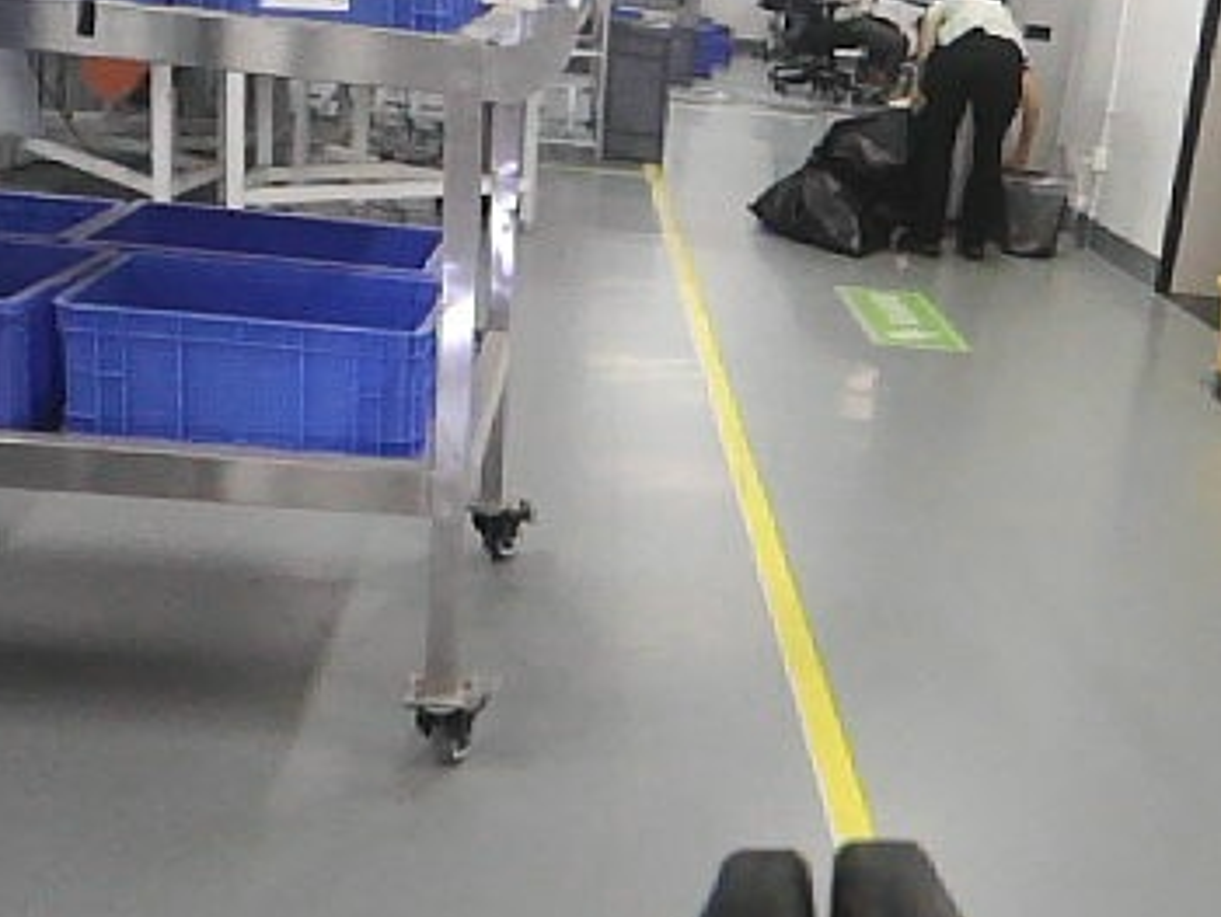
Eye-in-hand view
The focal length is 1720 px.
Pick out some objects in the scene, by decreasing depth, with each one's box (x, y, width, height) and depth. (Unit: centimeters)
blue plastic crate: [80, 202, 360, 70]; 240.9 cm
blue plastic crate: [59, 251, 381, 206]; 197.0 cm

